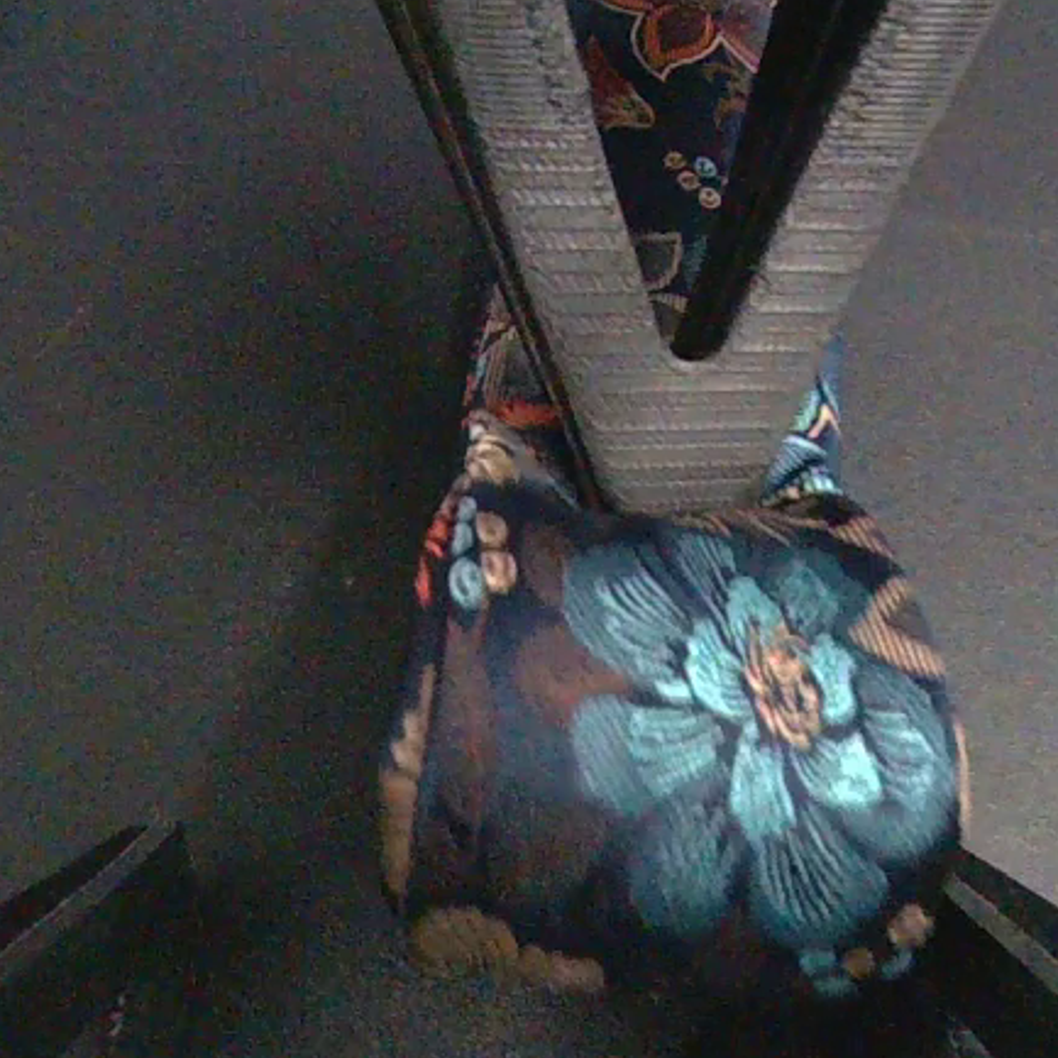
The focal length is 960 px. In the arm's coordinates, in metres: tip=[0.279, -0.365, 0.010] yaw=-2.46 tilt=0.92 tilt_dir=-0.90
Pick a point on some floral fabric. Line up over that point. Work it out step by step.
Floral fabric: pixel (675, 753)
Going straight down, the gripper lands at: (533, 885)
Error right in the picture ~ 0.010 m
Error up in the picture ~ 0.005 m
Picture right, in the arm's axes = (cos(yaw), sin(yaw)) = (cos(-2.46), sin(-2.46)) = (-0.777, -0.630)
Picture up, in the arm's axes = (-sin(yaw), cos(yaw)) = (0.630, -0.777)
Move = error right * picture right + error up * picture up = 0.010 * (-0.777, -0.630) + 0.005 * (0.630, -0.777) = (-0.005, -0.010) m
Goal = tip + move = (0.279, -0.365) + (-0.005, -0.010) = (0.274, -0.375) m
Length of the move = sqrt((-0.005)**2 + (-0.010)**2) = 0.011 m
Already lined up (within 0.02 m)? 0.011 < 0.02, so yes
